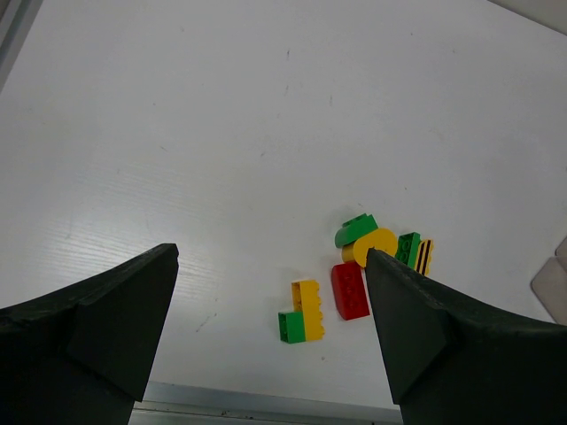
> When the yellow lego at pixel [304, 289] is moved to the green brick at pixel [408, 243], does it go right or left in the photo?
Right
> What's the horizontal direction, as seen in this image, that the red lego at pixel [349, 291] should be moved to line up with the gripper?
Left
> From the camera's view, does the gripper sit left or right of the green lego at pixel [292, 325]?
Left
